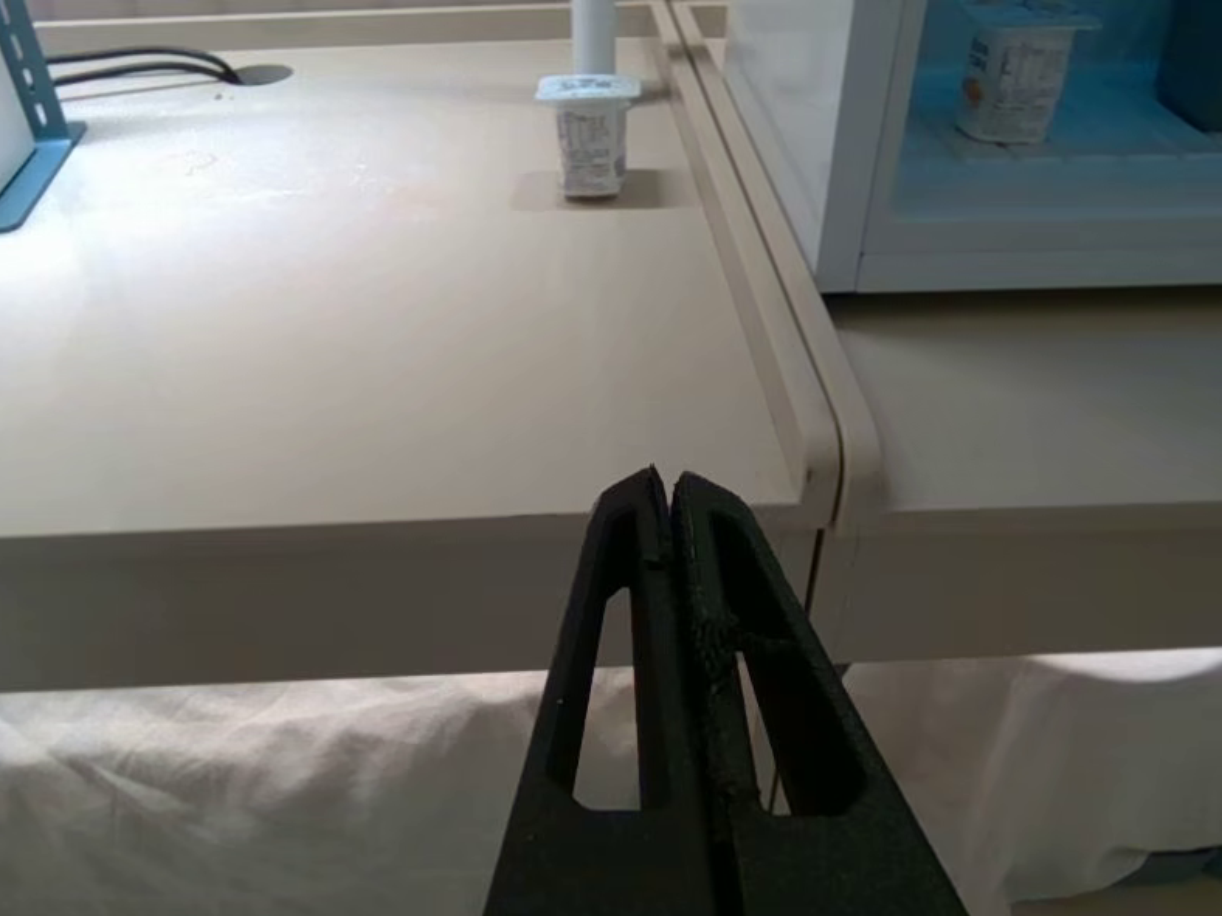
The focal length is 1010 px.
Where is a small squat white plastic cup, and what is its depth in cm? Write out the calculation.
Location: (591, 98)
Opposite edges: (589, 75), (589, 197)
Size in the image = 197 − 75 = 122 px
Actual size ≈ 7.0 cm
Distance from the camera = focal length × actual size / size in the image = 1010 × 7.0 / 122 = 58.0 cm
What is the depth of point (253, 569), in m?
0.416
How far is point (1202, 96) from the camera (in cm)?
54.8
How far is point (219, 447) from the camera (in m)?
0.441
